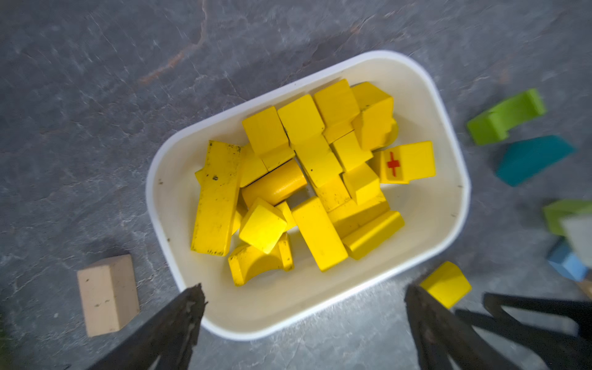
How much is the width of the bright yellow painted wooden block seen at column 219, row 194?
approximately 3 cm

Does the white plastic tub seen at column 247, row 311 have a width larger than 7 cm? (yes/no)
yes

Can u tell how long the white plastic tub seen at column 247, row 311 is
approximately 25 cm

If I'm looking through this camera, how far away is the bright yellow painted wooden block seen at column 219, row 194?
approximately 18 cm

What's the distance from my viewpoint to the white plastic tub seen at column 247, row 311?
approximately 18 cm

